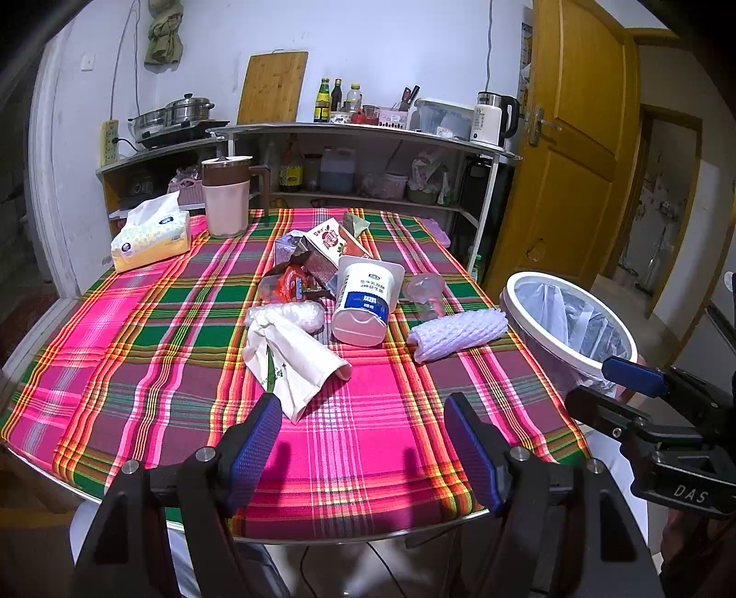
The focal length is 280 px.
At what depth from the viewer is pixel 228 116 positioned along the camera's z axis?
1.032 metres

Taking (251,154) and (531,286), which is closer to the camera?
(531,286)

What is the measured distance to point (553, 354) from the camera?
274mm

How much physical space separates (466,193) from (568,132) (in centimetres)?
63.3

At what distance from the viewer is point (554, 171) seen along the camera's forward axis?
909mm

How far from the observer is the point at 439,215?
1363 mm

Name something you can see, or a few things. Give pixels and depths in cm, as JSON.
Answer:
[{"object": "toppled white yogurt tub", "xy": [364, 301], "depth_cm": 22.6}]

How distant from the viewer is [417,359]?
0.769 ft

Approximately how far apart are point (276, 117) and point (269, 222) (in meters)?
0.994

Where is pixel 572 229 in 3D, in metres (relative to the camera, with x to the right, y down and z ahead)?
(1.046, -0.464, 1.089)

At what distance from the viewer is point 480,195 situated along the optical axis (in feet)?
3.887

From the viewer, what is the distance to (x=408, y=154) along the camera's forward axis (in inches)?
48.81

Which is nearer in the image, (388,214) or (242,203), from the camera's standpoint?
(242,203)

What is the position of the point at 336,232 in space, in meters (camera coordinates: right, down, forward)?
(-0.031, -0.098, 0.298)

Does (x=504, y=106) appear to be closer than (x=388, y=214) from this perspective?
No

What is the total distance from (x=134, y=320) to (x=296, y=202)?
1227 millimetres

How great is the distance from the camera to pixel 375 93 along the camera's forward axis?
3.435 ft

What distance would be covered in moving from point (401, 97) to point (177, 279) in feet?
4.458
